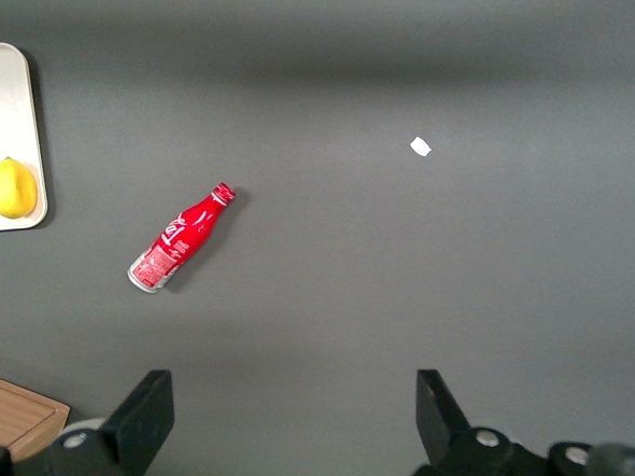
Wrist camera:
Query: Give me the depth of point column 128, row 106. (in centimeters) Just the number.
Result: 56.7
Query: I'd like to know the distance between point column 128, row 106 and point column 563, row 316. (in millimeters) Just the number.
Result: 661
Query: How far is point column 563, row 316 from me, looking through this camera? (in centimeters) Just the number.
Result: 60.5
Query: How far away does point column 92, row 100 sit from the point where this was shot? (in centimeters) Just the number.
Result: 56.7
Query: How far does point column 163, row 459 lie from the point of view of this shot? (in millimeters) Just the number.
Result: 656
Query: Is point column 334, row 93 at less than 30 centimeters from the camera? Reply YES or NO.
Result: NO
